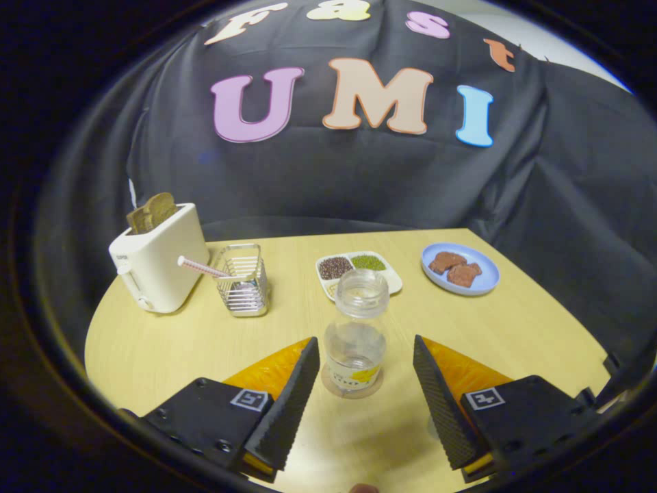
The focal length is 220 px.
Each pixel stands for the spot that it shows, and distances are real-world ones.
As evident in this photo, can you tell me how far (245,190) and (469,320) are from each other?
71.9cm

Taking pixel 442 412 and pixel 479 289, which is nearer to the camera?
pixel 442 412

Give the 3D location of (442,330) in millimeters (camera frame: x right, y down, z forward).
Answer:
(181, 159, 308)

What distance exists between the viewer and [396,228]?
0.784 m

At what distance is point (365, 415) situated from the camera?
0.621ft

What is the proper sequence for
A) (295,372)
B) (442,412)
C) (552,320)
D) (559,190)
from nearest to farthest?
(442,412) → (295,372) → (552,320) → (559,190)

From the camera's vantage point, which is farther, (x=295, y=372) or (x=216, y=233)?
(x=216, y=233)

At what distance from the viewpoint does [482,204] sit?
75.8 cm

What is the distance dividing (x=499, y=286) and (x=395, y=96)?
71.0 cm

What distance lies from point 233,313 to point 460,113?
0.957m

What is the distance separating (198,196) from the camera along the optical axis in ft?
2.148

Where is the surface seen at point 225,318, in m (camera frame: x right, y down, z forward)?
(-0.181, 0.133, 0.335)

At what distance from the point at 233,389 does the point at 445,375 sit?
99 mm

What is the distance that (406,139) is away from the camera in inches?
24.69

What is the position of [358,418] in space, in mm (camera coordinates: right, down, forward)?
(21, 229, 185)

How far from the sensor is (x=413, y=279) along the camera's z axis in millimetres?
441

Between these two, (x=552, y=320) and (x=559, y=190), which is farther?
(x=559, y=190)

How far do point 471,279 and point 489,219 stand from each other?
0.576 m

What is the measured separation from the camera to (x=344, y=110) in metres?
0.564

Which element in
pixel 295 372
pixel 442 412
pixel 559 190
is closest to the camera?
pixel 442 412

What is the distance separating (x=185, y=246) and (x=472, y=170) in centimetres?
93.4

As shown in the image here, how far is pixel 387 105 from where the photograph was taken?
0.560 m

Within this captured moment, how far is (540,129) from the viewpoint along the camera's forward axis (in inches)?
20.94
